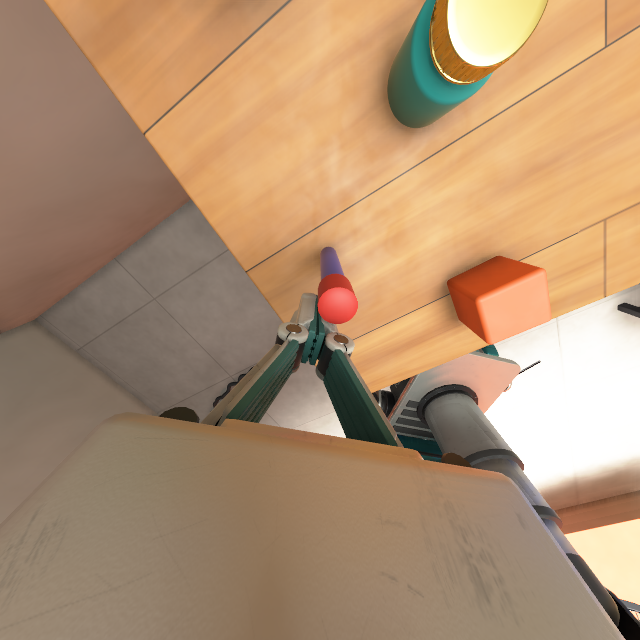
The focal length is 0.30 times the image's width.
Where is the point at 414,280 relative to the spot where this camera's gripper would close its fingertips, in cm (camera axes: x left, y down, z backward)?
(-11.2, -4.2, -8.6)

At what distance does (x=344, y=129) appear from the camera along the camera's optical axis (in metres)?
0.196

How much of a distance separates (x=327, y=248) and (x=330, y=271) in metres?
0.086

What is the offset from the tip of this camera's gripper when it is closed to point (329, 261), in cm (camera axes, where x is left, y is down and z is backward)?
(-1.2, -4.4, -0.8)

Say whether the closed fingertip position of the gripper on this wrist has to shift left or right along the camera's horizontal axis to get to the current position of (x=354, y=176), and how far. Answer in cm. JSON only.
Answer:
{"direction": "right", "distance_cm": 3.7}

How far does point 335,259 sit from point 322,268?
20 mm

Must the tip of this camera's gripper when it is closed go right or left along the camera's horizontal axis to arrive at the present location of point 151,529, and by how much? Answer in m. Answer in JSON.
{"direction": "left", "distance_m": 0.019}

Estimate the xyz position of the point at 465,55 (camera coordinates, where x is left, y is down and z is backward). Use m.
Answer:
(-0.072, -0.131, -0.113)

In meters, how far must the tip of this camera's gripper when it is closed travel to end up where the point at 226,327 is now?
1.199

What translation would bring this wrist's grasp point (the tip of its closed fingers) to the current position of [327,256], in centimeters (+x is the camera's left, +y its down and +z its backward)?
(-1.1, -5.3, -2.7)

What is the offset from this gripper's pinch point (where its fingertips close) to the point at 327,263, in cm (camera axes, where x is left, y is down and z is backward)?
(-1.1, -4.1, -0.5)

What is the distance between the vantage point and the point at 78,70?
0.949 ft

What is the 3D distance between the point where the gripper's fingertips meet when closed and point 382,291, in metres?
0.124

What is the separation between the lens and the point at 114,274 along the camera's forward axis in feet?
3.660

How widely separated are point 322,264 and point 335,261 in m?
0.011

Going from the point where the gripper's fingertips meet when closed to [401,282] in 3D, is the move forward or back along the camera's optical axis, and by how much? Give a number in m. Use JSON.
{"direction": "forward", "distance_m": 0.087}

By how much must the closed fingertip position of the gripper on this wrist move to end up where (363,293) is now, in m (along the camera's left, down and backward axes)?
(-0.055, -0.028, -0.093)

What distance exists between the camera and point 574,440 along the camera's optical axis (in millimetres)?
1723

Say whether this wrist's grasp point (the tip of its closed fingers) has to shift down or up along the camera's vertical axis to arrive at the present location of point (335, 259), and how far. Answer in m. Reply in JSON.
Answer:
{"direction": "up", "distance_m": 0.048}

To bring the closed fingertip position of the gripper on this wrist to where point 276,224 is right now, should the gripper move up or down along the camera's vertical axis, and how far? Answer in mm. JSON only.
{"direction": "up", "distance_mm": 94}
